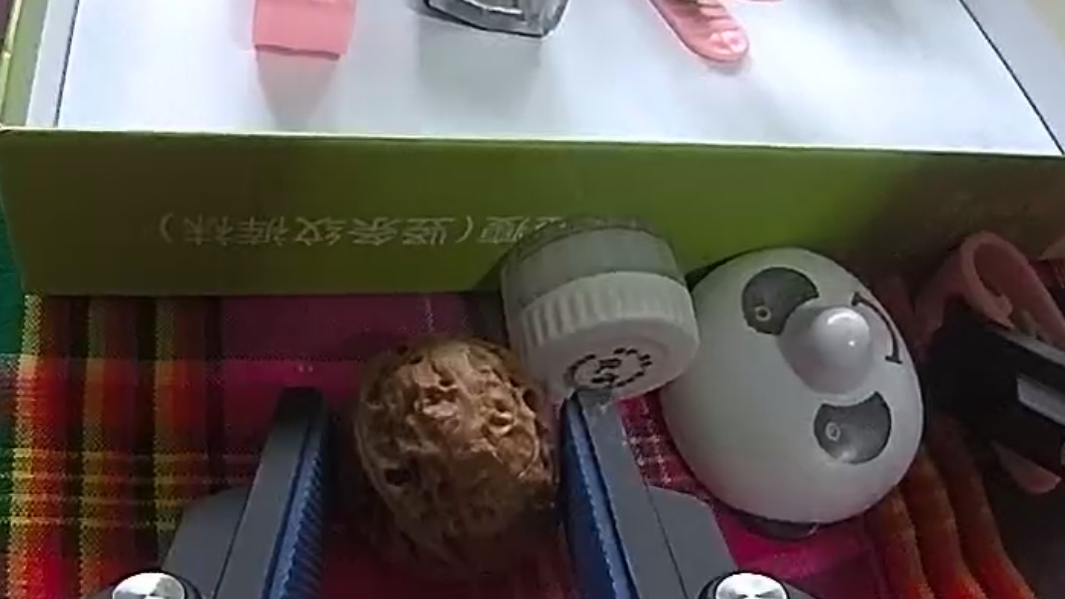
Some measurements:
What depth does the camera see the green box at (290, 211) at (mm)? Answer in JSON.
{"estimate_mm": 123}
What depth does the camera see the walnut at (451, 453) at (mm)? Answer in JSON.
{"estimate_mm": 105}
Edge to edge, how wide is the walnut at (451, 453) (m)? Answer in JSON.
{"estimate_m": 0.023}
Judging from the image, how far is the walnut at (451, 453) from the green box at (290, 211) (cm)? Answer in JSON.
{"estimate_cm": 3.9}
